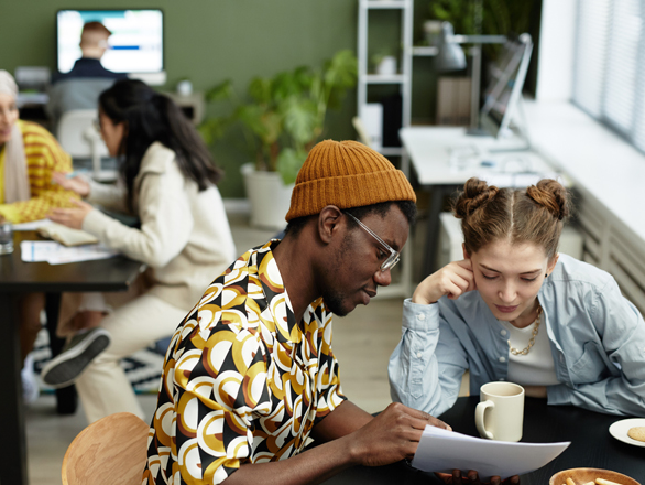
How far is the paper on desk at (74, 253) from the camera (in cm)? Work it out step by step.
Endpoints: (21, 252), (117, 252)
Actual size ≈ 29.6 cm
Size in pixels = 117 - 21 = 96 px
Focal length ≈ 770 px
Depth = focal length · actual size / size in pixels = 770 · 29.6 / 96 = 237.4 cm
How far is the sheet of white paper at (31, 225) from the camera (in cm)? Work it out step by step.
Endpoints: (11, 229), (51, 222)
Actual size ≈ 14.0 cm
Size in pixels = √((51 - 11)² + (229 - 222)²) = 41 px
Depth = focal length · actual size / size in pixels = 770 · 14.0 / 41 = 262.9 cm
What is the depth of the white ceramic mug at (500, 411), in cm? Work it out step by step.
Endpoints: (500, 381), (500, 440)
Actual size ≈ 9.5 cm
Size in pixels = 440 - 381 = 59 px
Depth = focal length · actual size / size in pixels = 770 · 9.5 / 59 = 124.0 cm
